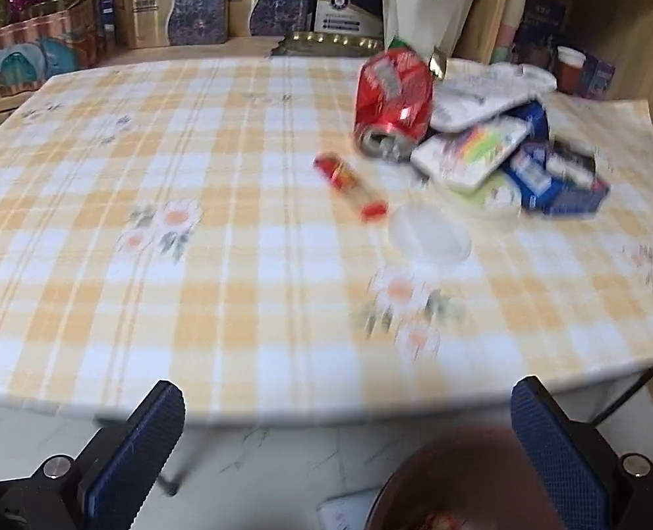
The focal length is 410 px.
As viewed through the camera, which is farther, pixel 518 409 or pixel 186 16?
pixel 186 16

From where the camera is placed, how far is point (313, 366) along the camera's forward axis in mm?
218

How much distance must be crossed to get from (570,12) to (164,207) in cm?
114.4

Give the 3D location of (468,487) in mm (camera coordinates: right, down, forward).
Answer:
(180, 287, 442)

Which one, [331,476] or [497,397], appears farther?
[331,476]

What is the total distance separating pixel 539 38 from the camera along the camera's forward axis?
32.44 inches

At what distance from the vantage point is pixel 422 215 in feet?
1.052

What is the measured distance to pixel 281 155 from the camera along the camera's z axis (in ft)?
1.193

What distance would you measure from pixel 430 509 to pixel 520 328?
1.214 feet

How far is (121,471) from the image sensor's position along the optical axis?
68 mm

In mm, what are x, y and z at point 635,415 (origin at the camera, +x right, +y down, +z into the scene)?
(720, 355, 699)

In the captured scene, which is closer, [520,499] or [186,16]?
[520,499]

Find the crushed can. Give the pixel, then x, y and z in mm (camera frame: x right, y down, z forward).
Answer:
(393, 104), at (58, -141, 334)

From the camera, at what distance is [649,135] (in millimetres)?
635

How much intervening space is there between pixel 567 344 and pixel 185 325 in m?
0.250

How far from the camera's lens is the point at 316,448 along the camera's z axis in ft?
2.139

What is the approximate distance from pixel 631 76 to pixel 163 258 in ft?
3.284

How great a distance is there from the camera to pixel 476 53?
632 millimetres
